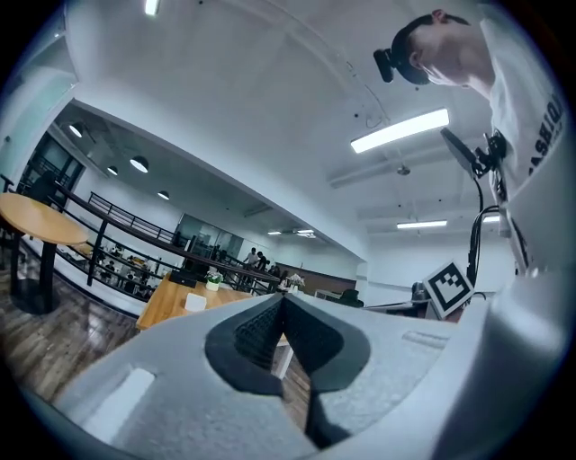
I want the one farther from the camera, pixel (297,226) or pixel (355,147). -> pixel (297,226)
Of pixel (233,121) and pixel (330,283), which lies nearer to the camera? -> pixel (233,121)
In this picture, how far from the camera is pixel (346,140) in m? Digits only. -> 2.25
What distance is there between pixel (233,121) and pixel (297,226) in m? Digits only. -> 5.17
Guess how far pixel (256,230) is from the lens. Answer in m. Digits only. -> 6.92
